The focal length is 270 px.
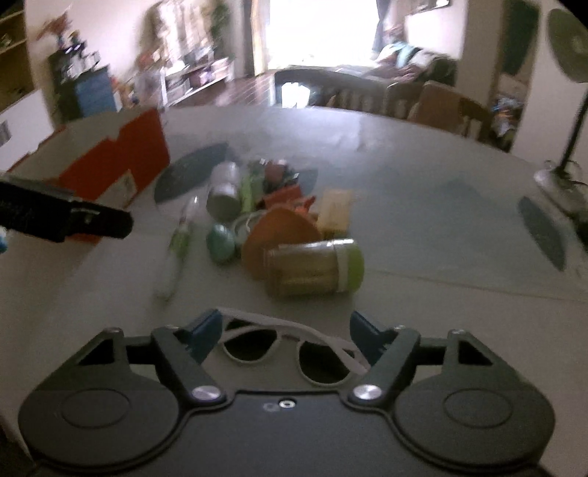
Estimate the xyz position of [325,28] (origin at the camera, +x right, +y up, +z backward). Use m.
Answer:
(0.631, 3.790, -3.460)

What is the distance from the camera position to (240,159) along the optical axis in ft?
1.415

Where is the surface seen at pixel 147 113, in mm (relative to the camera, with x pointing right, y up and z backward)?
(-212, 209, -336)

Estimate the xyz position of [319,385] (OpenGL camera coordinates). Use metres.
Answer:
(0.024, -0.102, -0.191)

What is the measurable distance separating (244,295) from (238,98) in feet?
12.219

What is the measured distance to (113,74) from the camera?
200.4 centimetres

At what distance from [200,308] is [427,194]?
0.343 meters

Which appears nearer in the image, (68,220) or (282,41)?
(68,220)

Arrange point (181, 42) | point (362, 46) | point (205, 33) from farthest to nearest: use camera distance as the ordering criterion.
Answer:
point (362, 46), point (205, 33), point (181, 42)

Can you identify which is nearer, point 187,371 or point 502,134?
point 187,371

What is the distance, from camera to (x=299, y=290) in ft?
0.747

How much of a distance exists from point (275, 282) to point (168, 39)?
3.768 meters

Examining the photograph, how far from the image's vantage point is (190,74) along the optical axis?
2979 mm

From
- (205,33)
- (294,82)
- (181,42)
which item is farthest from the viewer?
(205,33)

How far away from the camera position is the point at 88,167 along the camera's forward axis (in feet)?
0.841

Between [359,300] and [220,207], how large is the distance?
0.603 ft

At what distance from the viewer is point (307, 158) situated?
428 millimetres

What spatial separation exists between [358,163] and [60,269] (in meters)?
0.473

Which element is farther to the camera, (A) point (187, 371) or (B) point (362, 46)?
(B) point (362, 46)

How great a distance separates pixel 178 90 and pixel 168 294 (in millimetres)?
3433

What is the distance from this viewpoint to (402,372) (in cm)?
6.6

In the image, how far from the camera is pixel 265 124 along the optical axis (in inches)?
20.96

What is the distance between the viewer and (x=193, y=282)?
26.3 centimetres
